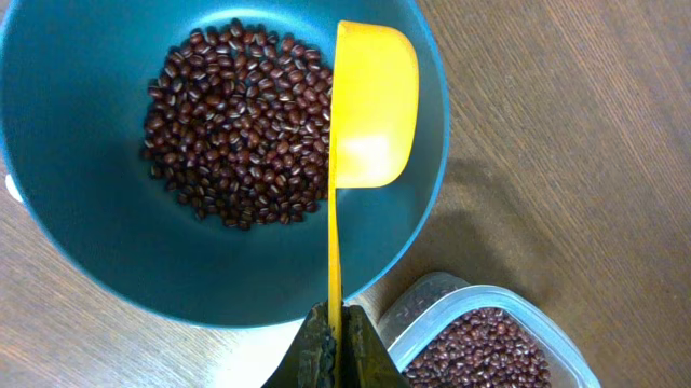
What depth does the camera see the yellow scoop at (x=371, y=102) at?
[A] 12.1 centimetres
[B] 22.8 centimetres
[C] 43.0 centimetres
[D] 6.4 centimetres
A
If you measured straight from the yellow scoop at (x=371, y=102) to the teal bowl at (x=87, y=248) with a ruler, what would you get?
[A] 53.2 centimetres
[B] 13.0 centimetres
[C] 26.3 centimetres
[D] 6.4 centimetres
B
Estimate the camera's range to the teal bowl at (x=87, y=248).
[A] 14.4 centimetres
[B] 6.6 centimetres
A
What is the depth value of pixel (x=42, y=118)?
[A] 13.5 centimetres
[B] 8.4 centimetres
A
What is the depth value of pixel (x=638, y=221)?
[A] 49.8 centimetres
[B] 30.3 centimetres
B
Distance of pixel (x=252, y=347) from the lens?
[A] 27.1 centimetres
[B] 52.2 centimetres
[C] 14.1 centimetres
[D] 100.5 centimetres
A
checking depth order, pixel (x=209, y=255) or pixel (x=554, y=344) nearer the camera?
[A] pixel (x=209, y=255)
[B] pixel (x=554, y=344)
A
